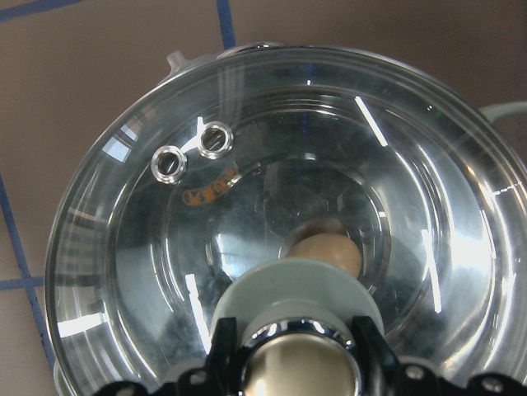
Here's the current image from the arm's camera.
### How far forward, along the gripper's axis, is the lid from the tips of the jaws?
7.2 cm.

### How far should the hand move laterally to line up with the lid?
Right by 8.8 cm.

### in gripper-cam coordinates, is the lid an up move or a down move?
Up.

